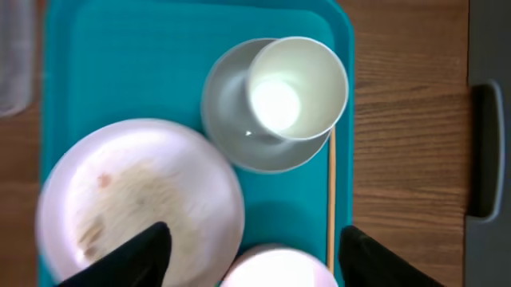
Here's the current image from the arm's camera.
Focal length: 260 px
If the camera swivels sideways, in which direction, right or left, does the teal tray seen at (160,72) get centred before it is lost? Answer: Left.
Moving sideways at a steady speed, the smeared plate seen at (140,198) would exit the picture slowest by heading which way, left or right? Answer: Right.
Would the chopstick seen at (330,198) survive a crop that discards everything to the left of the gripper? Answer: Yes.
